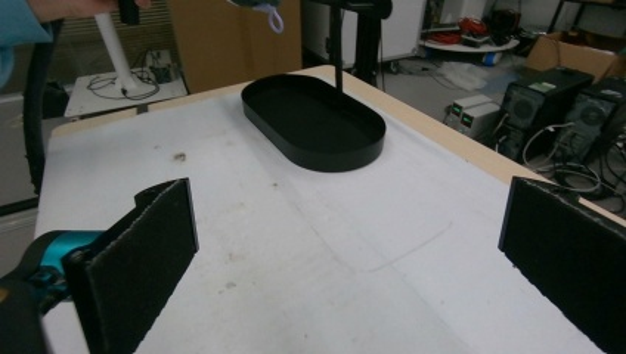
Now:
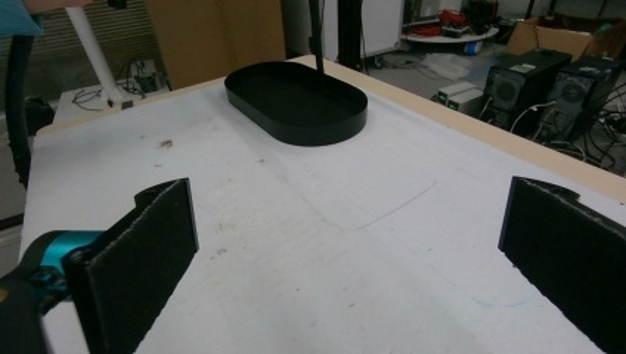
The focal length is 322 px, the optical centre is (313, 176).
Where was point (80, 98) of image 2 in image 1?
[94, 84]
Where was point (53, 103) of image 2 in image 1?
[68, 88]
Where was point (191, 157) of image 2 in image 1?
[204, 174]
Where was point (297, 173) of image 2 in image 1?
[310, 202]
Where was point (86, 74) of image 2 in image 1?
[102, 61]
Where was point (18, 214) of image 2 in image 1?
[25, 200]
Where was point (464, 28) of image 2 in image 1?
[484, 38]
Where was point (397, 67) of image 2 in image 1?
[413, 73]
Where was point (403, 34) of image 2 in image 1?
[421, 40]
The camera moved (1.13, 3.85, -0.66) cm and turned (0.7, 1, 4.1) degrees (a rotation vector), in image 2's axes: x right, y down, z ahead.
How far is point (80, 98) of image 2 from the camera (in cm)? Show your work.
Same point in image 1: (94, 84)
Lens distortion: small
Corrected for the turn = (94, 84) rotated by (-0.7, -1, -4.1) degrees = (80, 103)
Shift in y = 103 - 98 = 5 px, too small to triangulate
Depth by eye ≈ 228.8 cm
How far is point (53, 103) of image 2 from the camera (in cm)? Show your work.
Same point in image 1: (68, 88)
Lens distortion: small
Corrected for the turn = (68, 88) rotated by (-0.7, -1, -4.1) degrees = (54, 109)
Shift in y = 109 - 103 = 6 px, too small to triangulate
Depth by eye ≈ 246.3 cm
